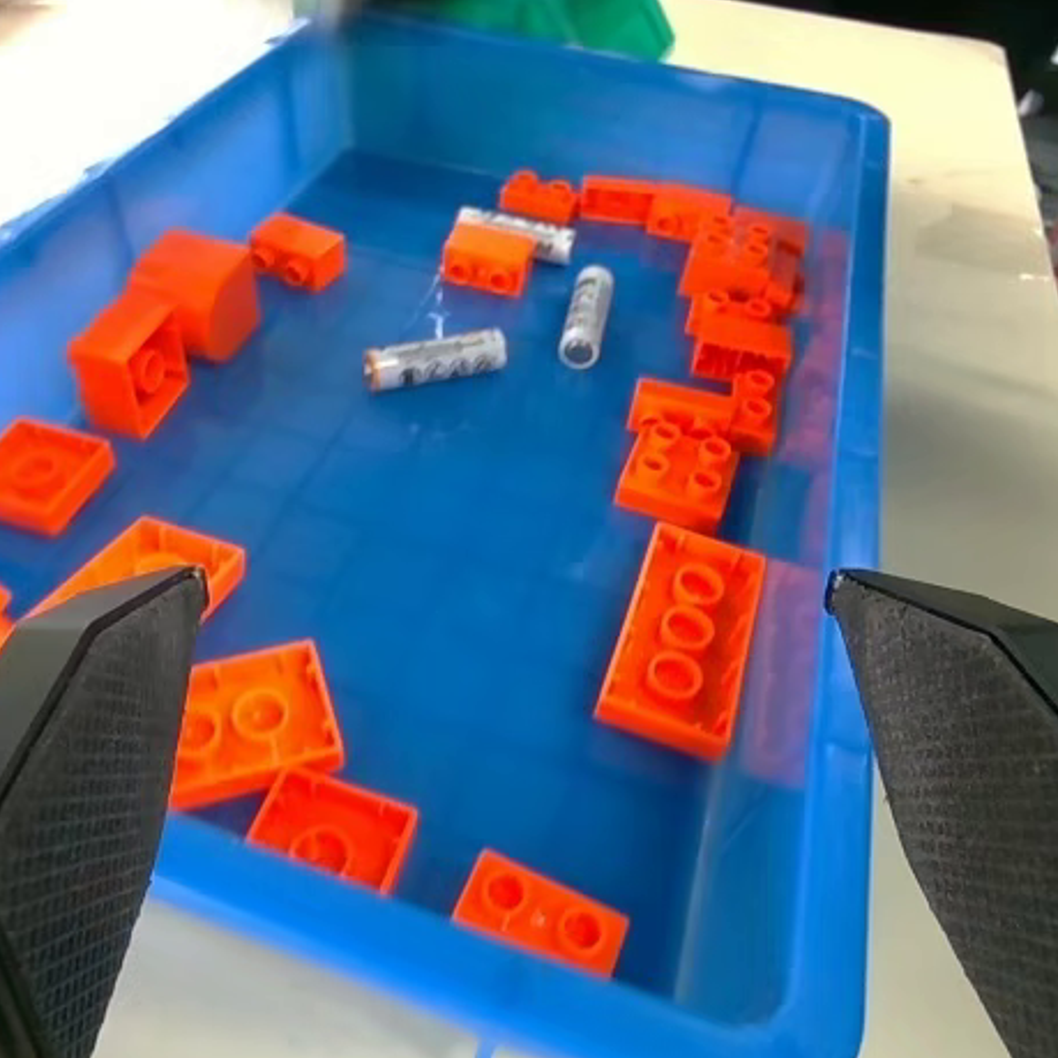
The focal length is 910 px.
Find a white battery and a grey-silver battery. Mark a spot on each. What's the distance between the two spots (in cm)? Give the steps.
White battery: pixel (552, 238), depth: about 33.6 cm
Grey-silver battery: pixel (469, 353), depth: about 28.9 cm
Difference in the image plane: about 6.2 cm
Depth difference = 33.6 - 28.9 = 4.7 cm
Distance = sqrt(difference in the image plane^2 + depth difference^2) = sqrt(6.2^2 + 4.7^2) = 7.8 cm
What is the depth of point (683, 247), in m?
0.357
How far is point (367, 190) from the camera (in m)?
0.372
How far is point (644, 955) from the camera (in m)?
0.178
